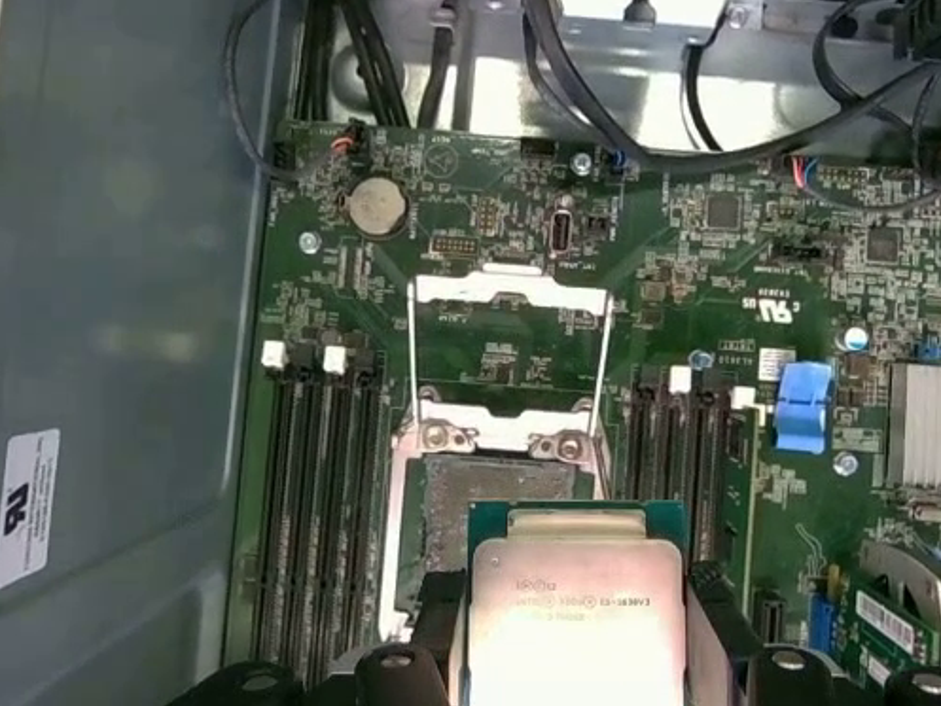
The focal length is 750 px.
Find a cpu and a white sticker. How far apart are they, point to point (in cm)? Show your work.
Cpu: at (578, 631), depth ≈ 14.7 cm
White sticker: at (25, 508), depth ≈ 15.2 cm
Gap in the image plane ≈ 11.5 cm
Depth gap = 15.2 − 14.7 = 0.5 cm
Distance = √(gap in the image plane² + depth gap²) = √(11.5² + 0.5²) = 11.5 cm
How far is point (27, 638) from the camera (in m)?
0.156
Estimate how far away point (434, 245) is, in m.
0.267
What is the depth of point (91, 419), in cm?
17.4
